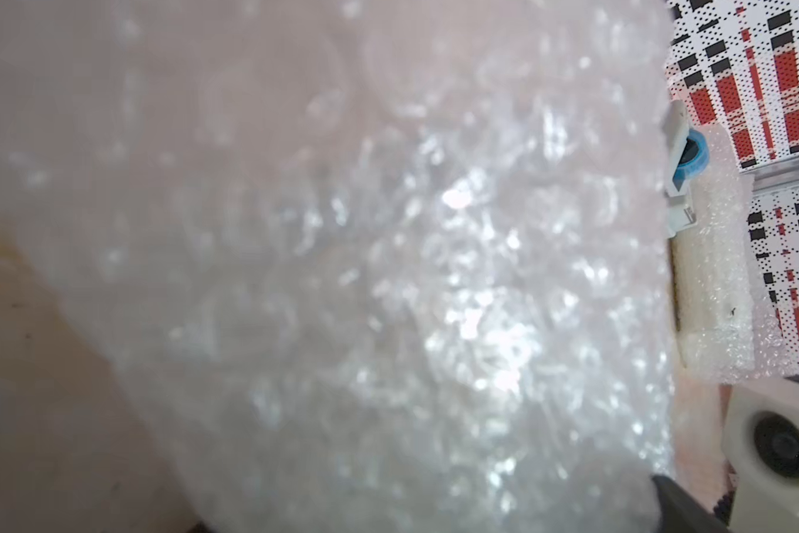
Prompt: What forward distance along the gripper's axis separates the fingertips from the bubble wrap located at (x=732, y=343)?
Response: approximately 26.0cm

Prompt: Is the bubble wrap located at (x=732, y=343) left or right of the robot hand?
Response: right

